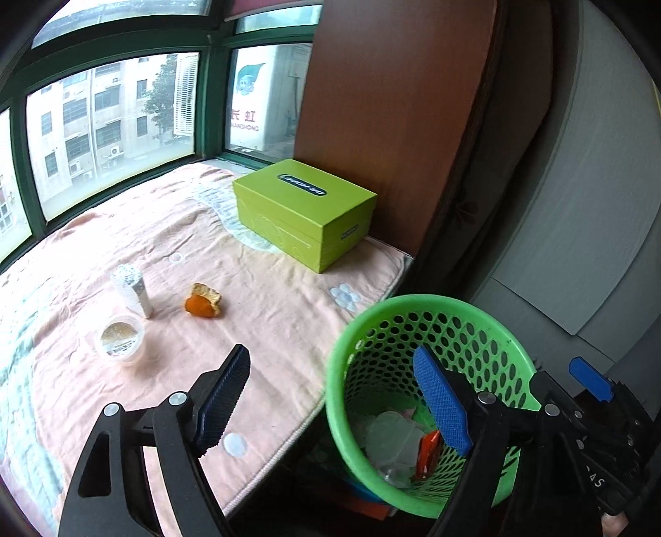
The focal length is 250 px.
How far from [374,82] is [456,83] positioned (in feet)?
0.44

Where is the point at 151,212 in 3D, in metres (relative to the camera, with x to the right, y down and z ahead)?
(-0.395, -0.151, 0.447)

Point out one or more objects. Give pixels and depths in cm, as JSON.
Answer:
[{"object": "small white carton", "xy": [132, 289], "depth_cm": 23.3}, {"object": "green shoebox", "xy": [306, 211], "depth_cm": 34.0}, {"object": "round plastic cup", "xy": [120, 339], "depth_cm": 21.7}, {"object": "orange peel", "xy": [203, 308], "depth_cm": 28.2}, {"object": "brown wooden panel", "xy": [393, 103], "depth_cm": 32.3}]

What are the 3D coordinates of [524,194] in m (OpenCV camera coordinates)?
(0.494, -0.221, 0.476)

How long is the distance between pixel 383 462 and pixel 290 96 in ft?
3.97

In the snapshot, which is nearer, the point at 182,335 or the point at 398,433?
the point at 182,335

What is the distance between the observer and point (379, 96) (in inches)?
12.81

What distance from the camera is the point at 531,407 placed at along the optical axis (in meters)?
0.21

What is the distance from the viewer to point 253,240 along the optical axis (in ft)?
1.39

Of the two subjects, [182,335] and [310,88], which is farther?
[310,88]

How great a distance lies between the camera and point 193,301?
11.03 inches

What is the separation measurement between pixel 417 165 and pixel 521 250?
395 mm

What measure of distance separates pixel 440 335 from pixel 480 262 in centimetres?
45.8

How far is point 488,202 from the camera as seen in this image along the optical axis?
0.59 meters

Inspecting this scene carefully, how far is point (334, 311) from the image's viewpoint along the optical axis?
33.0 centimetres

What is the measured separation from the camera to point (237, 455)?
184mm

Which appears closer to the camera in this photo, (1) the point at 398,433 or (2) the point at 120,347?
(2) the point at 120,347

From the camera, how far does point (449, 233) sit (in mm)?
703
